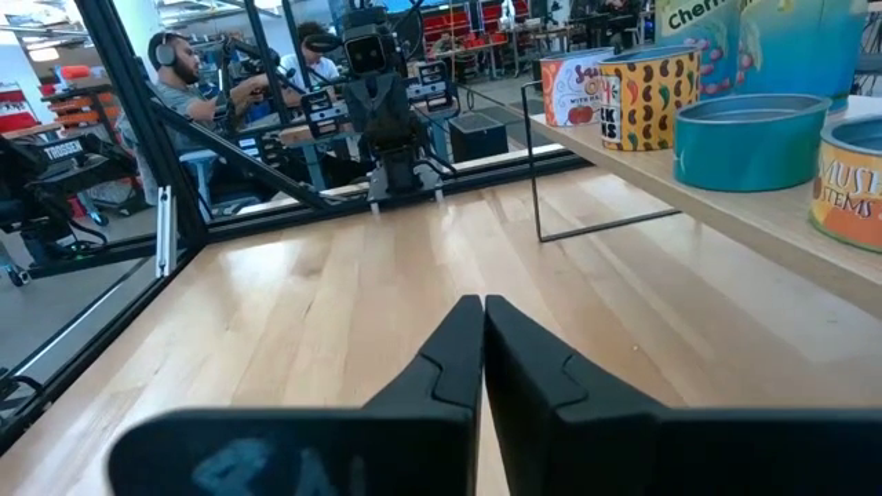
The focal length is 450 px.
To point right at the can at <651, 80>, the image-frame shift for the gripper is up.
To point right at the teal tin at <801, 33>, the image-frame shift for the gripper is up.
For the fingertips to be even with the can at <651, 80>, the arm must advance 0.199 m.
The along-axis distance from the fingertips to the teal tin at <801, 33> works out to 0.213 m.
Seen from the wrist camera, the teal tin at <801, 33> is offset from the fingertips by 0.218 m right.
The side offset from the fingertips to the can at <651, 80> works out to 0.121 m right.
